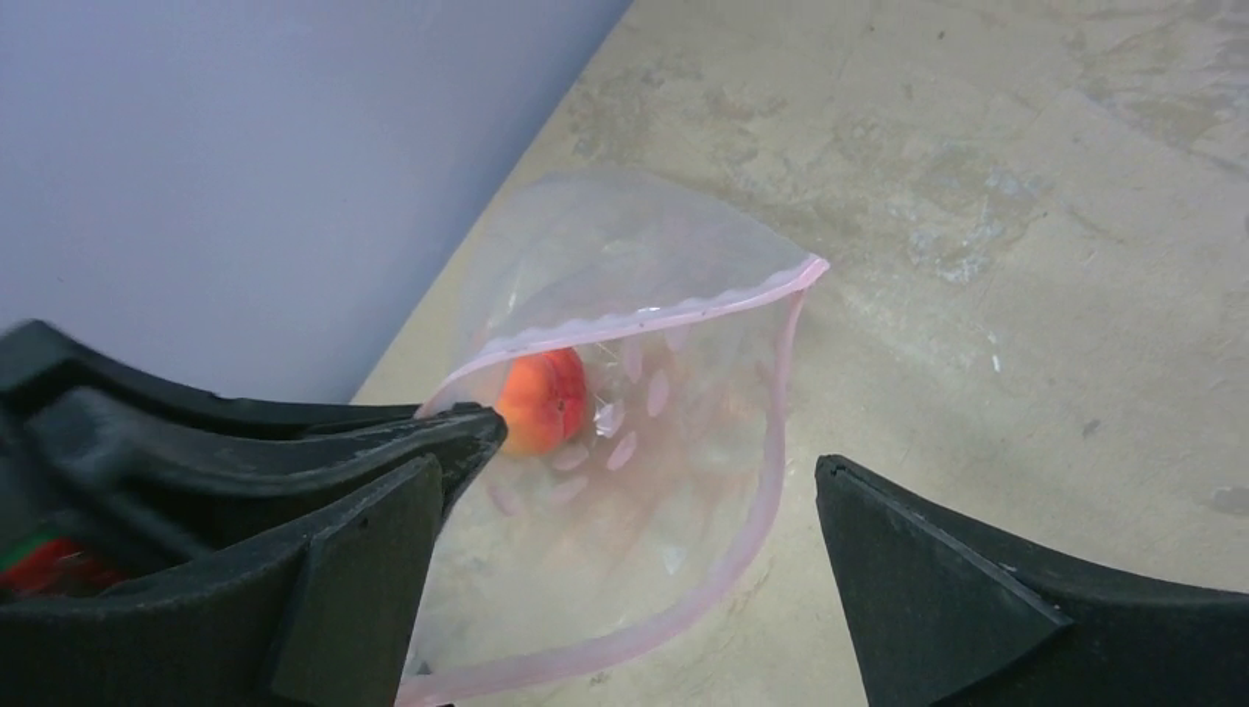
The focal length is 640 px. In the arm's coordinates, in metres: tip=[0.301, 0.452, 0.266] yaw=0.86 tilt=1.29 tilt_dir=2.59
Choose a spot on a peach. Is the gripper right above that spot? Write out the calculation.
Peach: at (539, 405)
Where the gripper would land: (843, 580)
Error right in the picture: about -0.147 m
Error up in the picture: about 0.099 m
Picture right, in the arm's axes = (cos(yaw), sin(yaw)) = (cos(0.86), sin(0.86)) = (0.652, 0.758)
Picture up, in the arm's axes = (-sin(yaw), cos(yaw)) = (-0.758, 0.652)
Move = error right * picture right + error up * picture up = -0.147 * (0.652, 0.758) + 0.099 * (-0.758, 0.652) = (-0.171, -0.047) m
Goal = tip + move = (0.301, 0.452) + (-0.171, -0.047) = (0.130, 0.405) m
Distance to move = sqrt((-0.171)^2 + (-0.047)^2) = 0.177 m
Lined up (within 0.02 m)? 0.177 >= 0.02, so no
